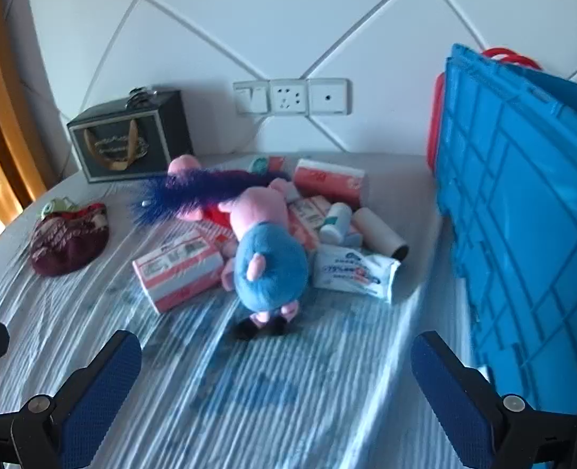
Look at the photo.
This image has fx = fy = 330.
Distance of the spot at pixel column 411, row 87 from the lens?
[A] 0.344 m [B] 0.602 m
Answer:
B
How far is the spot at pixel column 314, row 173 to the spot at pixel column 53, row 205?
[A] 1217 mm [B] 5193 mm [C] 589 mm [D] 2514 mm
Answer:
C
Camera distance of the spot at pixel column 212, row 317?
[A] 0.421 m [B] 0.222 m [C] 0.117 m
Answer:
A
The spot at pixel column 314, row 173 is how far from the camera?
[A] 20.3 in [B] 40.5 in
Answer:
A
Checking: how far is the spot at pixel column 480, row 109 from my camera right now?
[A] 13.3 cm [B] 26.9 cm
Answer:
B
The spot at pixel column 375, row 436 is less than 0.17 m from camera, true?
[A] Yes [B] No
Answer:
B
